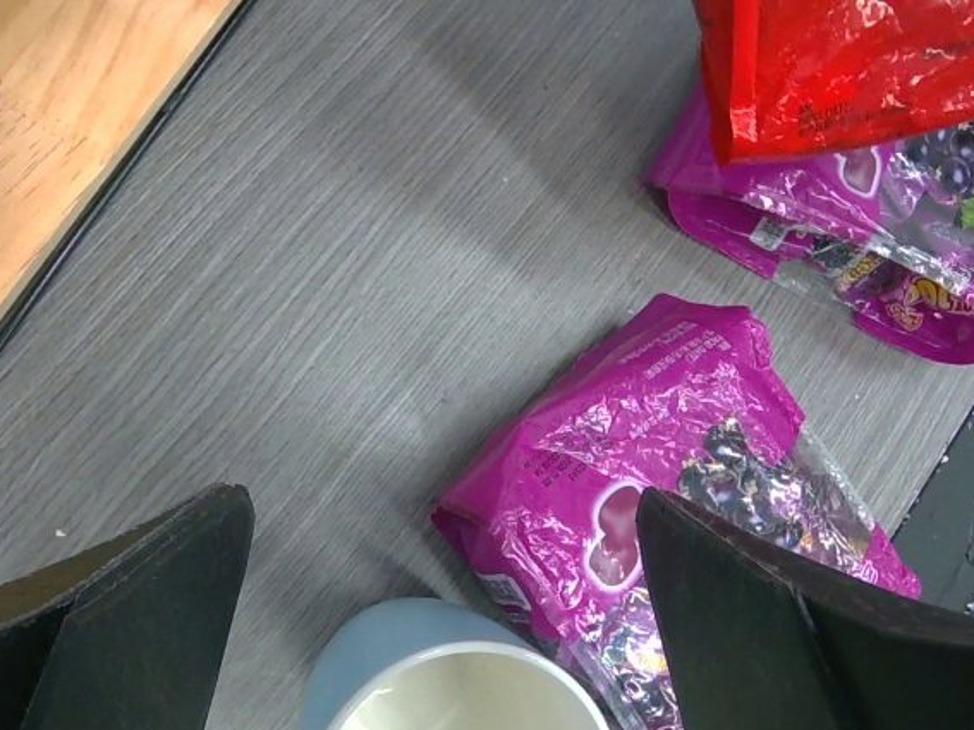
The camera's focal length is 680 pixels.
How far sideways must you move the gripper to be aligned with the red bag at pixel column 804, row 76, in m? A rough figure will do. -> From here, 0.10 m to the right.
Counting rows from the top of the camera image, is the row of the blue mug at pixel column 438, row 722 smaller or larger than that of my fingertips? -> The row number is larger for the blue mug at pixel column 438, row 722.
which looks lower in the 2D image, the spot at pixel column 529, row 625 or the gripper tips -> The spot at pixel column 529, row 625 is lower in the 2D image.
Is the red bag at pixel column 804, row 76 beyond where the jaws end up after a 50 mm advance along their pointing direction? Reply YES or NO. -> YES
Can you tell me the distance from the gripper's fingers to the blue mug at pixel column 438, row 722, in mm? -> Roughly 139 mm.
